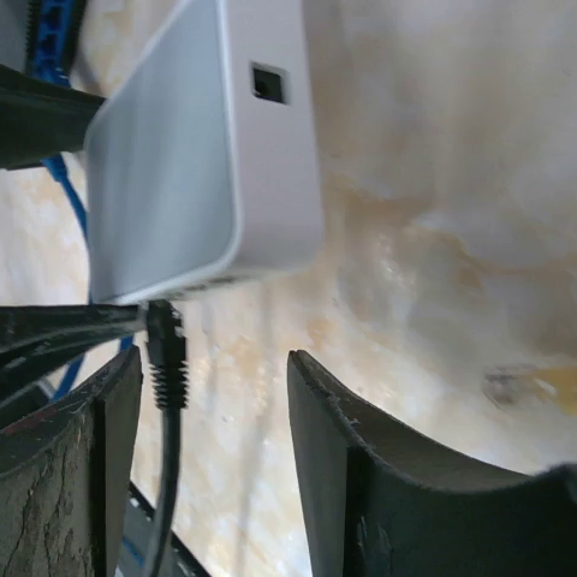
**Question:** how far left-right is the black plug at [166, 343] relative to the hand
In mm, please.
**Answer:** left 14 millimeters

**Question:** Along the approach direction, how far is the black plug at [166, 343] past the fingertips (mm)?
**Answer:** 9 millimeters

